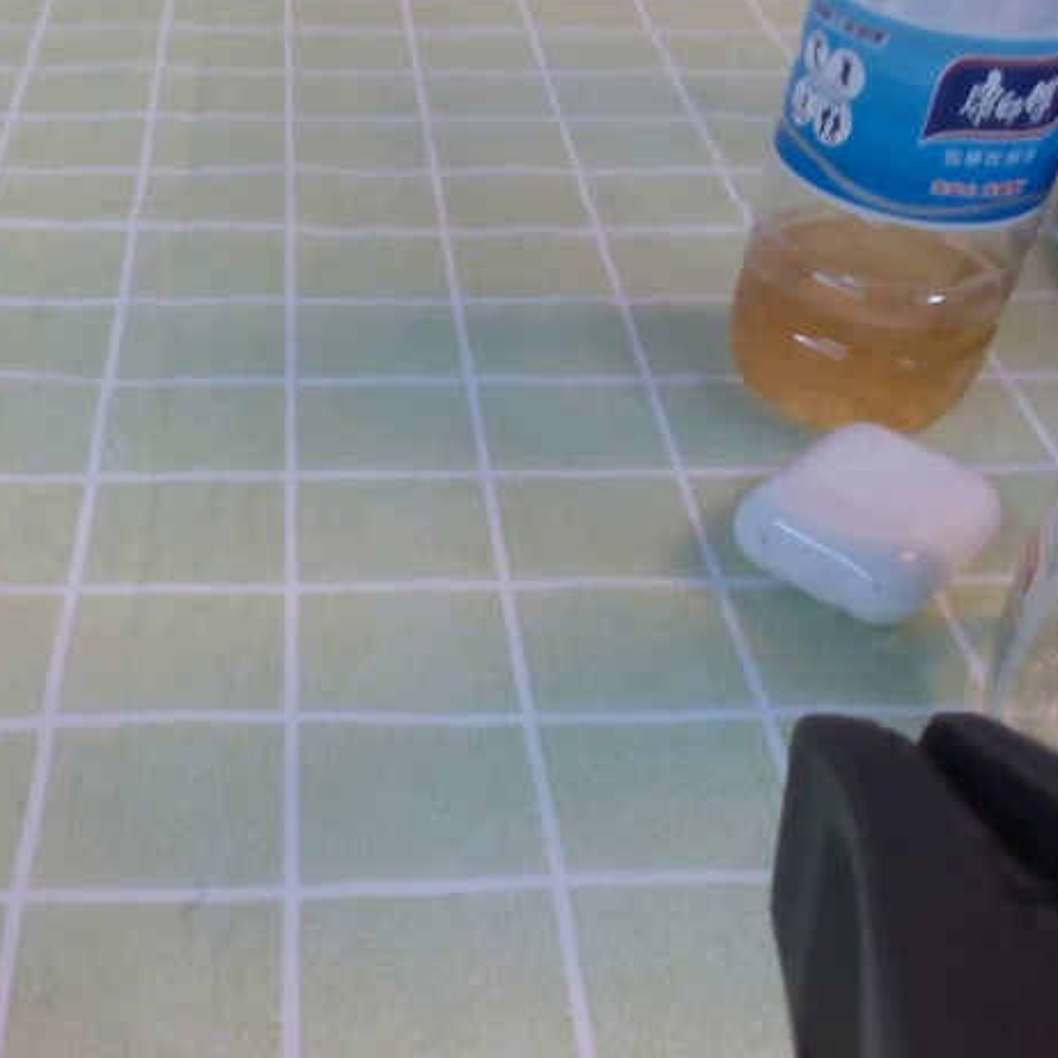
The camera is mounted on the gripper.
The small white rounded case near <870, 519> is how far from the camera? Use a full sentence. The small white rounded case near <870, 519> sits 30.1 centimetres from the camera.
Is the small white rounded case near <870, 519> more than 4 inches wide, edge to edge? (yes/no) no
